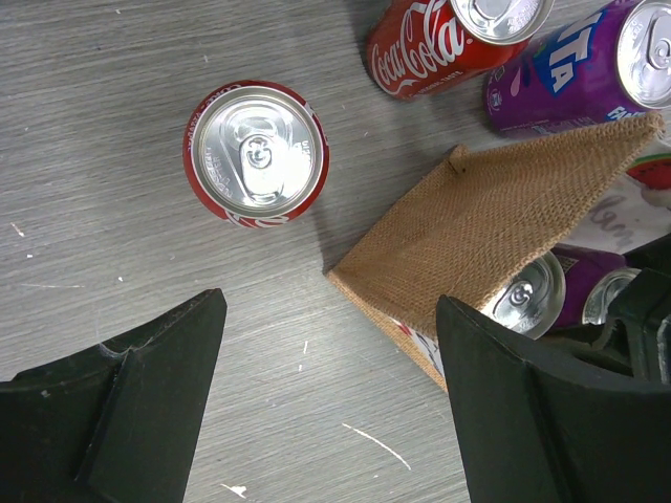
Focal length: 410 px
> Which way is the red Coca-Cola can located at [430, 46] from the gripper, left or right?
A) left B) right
B
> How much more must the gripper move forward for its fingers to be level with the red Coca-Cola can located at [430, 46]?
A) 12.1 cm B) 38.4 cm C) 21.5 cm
A
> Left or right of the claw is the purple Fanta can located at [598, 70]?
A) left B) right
B
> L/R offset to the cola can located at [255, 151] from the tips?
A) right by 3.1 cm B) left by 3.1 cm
B
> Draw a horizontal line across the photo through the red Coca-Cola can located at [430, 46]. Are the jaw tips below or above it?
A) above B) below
B
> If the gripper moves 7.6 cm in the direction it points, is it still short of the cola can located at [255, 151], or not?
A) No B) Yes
A
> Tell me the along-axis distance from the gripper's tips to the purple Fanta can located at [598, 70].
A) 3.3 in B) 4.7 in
B
